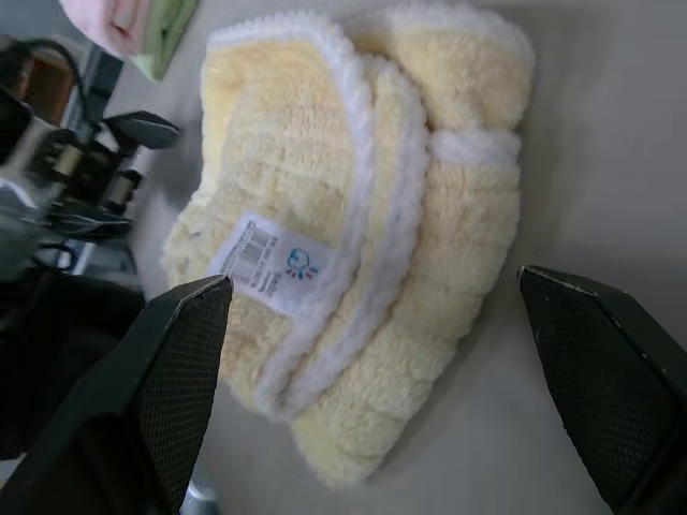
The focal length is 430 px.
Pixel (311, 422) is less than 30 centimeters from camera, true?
yep

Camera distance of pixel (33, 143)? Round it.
26 centimeters

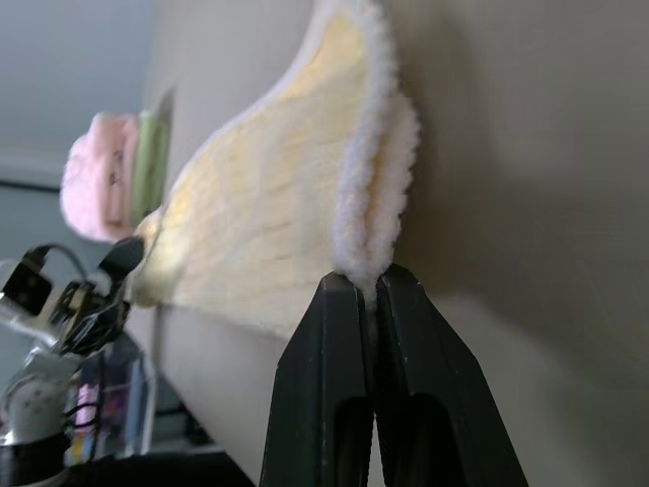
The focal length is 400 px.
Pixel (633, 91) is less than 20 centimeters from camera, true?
yep

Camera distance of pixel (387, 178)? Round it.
10 centimeters

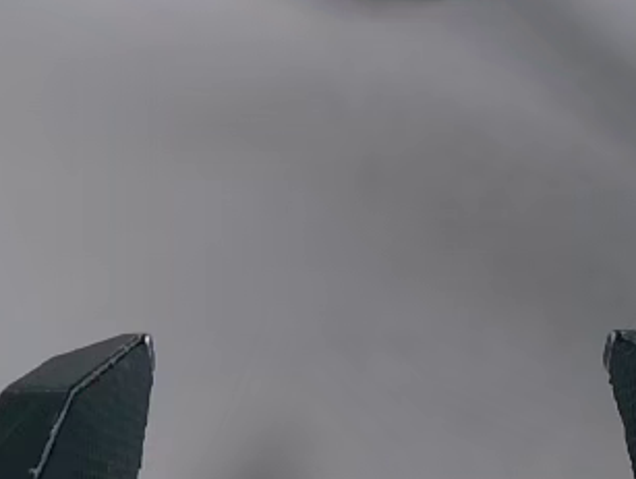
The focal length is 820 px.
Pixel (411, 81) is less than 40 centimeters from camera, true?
yep

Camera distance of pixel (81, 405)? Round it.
8 centimeters

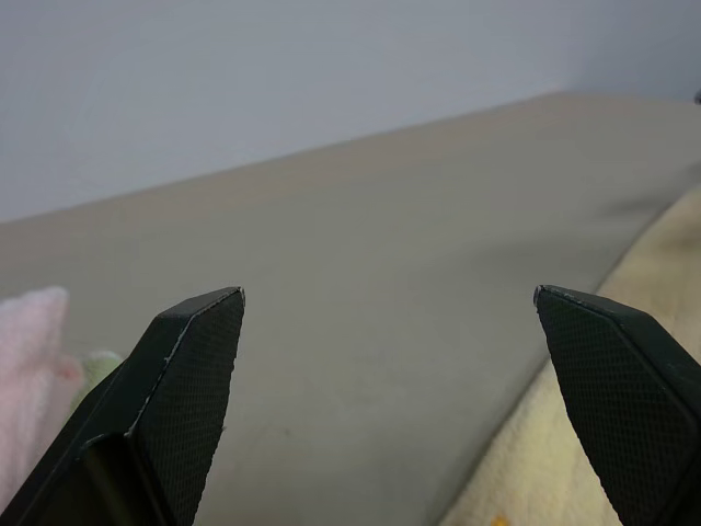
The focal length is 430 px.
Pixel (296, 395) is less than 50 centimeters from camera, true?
yep

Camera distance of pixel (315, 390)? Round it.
24 centimeters

